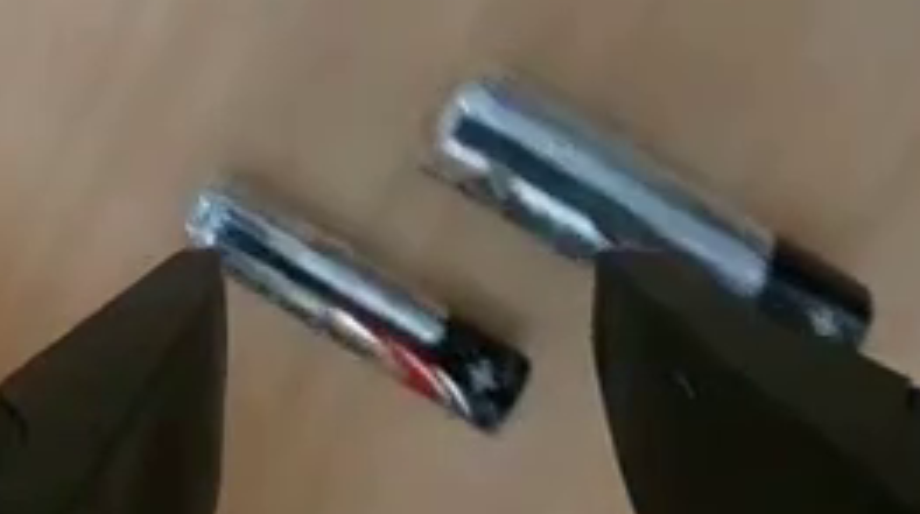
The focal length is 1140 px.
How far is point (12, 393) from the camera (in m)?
0.07
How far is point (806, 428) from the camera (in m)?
0.07
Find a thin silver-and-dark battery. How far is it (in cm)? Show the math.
Position in the image: (351, 309)
Opposite edges: (198, 203), (515, 401)
Size in the image = sqrt((515 - 198)^2 + (401 - 203)^2) = 374 px
Actual size: about 4.4 cm
Depth = focal length * actual size / size in the image = 1140 * 4.4 / 374 = 13.4 cm
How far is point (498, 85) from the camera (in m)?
0.12
